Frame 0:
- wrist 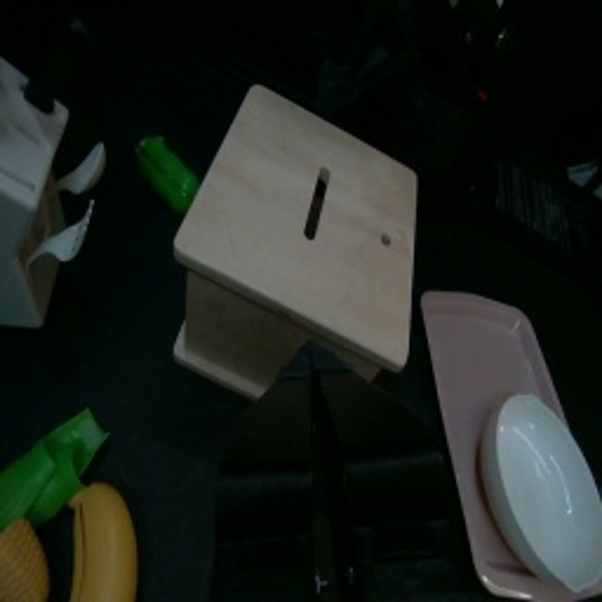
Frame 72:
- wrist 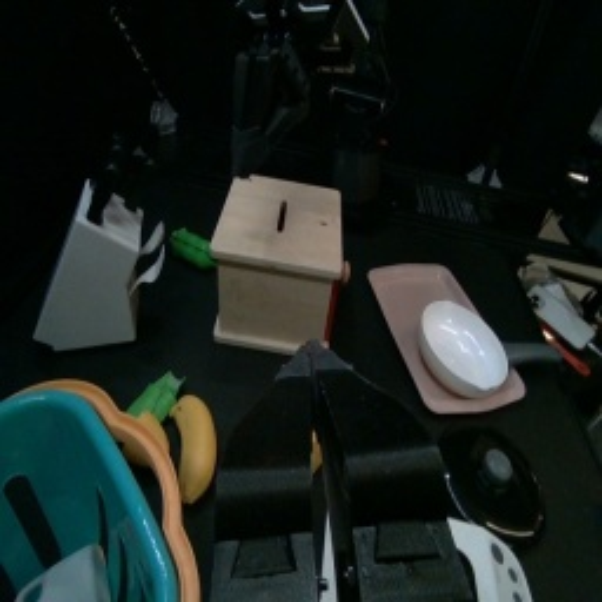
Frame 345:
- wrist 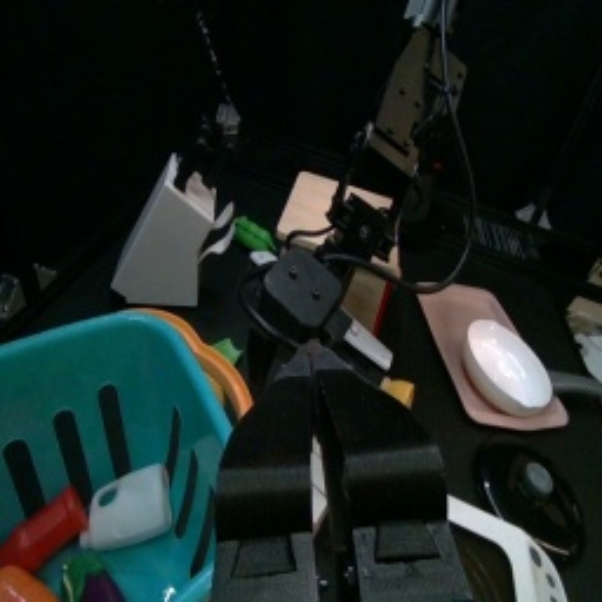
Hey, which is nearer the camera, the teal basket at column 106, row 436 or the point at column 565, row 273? the teal basket at column 106, row 436
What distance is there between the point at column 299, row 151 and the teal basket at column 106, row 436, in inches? 27.2 inches
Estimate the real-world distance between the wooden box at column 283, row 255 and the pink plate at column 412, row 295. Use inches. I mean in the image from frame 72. 9.8 inches
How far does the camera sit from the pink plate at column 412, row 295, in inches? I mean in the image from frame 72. 22.3 inches
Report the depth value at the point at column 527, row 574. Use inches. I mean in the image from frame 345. 11.8 inches
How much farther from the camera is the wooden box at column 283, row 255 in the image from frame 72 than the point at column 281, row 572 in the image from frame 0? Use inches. 13.4 inches
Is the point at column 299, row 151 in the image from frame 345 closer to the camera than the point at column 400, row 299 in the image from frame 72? nope
